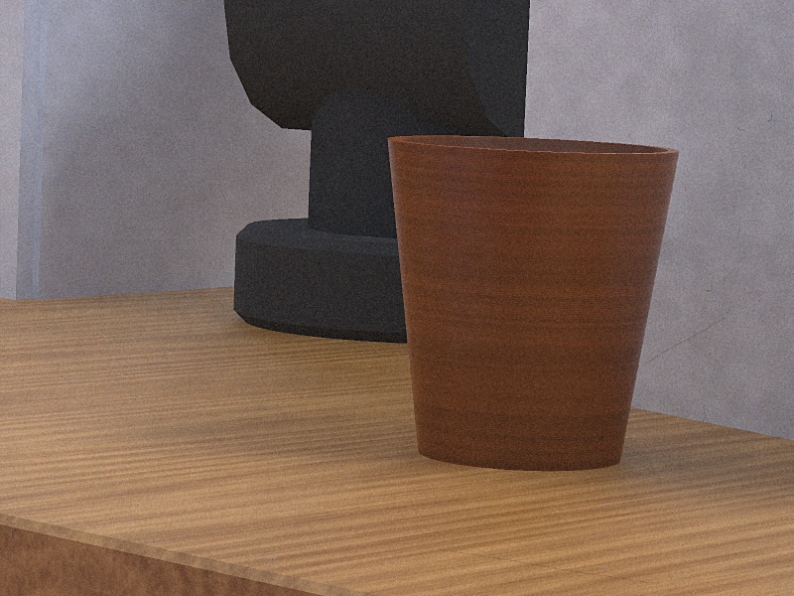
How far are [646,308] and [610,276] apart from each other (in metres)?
0.02

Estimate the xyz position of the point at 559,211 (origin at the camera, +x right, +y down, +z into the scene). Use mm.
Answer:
(41, -22, 797)

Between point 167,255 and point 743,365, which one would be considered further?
point 167,255

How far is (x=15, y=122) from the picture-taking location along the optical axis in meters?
1.19

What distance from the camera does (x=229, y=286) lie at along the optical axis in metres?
1.28

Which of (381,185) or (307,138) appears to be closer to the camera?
(381,185)

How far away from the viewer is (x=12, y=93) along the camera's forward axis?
3.897 feet

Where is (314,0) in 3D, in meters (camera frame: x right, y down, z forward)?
(-0.029, -0.106, 1.113)

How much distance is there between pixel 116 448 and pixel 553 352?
11.8cm

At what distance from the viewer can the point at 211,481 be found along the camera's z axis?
77.5 centimetres

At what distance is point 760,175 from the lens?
901 mm

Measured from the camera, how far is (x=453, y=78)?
109.0 centimetres

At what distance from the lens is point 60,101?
3.922 ft

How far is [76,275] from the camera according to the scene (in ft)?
3.97

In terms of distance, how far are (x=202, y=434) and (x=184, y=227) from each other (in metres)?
0.41

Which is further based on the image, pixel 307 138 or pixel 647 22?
pixel 307 138

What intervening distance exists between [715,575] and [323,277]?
17.35 inches

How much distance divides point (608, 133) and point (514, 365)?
167 mm

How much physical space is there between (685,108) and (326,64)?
0.729ft

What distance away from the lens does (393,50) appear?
43.26 inches

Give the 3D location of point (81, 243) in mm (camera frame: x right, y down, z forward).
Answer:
(-122, -21, 1212)

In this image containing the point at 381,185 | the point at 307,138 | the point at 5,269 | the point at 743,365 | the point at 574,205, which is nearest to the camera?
the point at 574,205

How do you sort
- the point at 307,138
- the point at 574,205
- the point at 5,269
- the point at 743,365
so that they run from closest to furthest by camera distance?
the point at 574,205 → the point at 743,365 → the point at 5,269 → the point at 307,138
